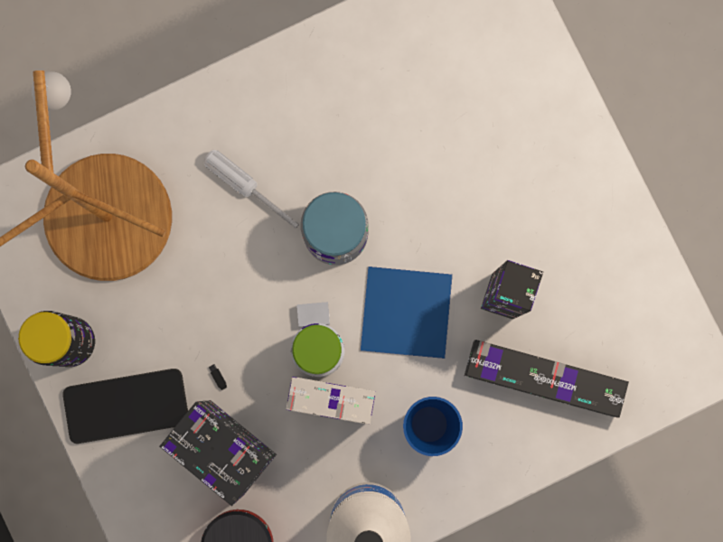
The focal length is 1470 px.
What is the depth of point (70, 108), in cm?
246.0
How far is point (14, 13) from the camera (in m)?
2.473
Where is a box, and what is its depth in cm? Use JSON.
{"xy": [546, 378], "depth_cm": 173.4}
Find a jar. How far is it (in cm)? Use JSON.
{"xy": [56, 339], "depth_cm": 162.5}
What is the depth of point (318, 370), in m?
1.677
